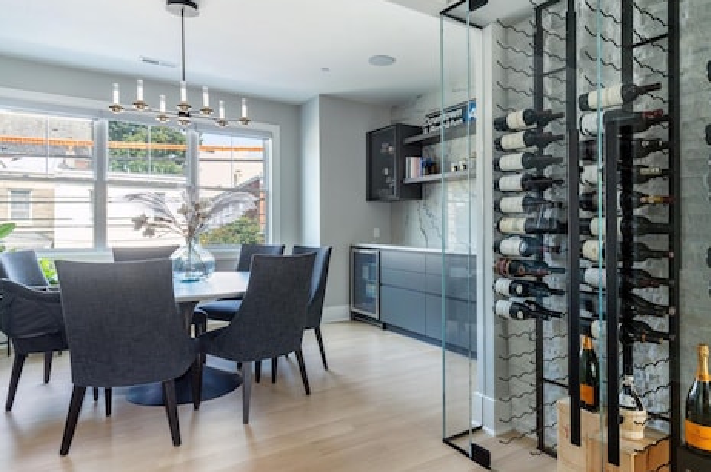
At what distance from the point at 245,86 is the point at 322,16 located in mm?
1997

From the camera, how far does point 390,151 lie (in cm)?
504

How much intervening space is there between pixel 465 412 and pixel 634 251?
1.23 m

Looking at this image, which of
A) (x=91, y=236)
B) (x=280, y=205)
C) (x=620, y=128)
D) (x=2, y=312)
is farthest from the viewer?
(x=280, y=205)

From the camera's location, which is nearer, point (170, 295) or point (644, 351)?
point (644, 351)

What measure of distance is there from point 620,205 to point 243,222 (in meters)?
4.36

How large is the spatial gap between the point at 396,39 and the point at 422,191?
1.90 meters

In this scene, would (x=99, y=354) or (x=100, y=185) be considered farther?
(x=100, y=185)

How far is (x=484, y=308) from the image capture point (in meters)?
2.30

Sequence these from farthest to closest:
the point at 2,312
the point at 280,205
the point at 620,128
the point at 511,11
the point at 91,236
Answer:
the point at 280,205 → the point at 91,236 → the point at 2,312 → the point at 511,11 → the point at 620,128

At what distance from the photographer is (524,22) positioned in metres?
2.12

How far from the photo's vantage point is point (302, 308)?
279cm

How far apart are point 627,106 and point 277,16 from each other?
2.38 meters

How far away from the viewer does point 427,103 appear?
194 inches

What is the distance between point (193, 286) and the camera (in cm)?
298

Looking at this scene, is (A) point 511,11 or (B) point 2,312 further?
(B) point 2,312

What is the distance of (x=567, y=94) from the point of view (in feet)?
6.35

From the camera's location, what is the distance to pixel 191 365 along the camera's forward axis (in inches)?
105

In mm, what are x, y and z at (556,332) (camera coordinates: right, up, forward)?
(958, -459, 2057)

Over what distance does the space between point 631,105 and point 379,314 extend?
11.7ft

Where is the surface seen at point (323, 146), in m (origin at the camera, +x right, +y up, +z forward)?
(-0.34, 1.03, 5.16)

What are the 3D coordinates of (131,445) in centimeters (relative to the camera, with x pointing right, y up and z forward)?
(-112, -106, 240)

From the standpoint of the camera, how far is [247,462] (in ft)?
7.13
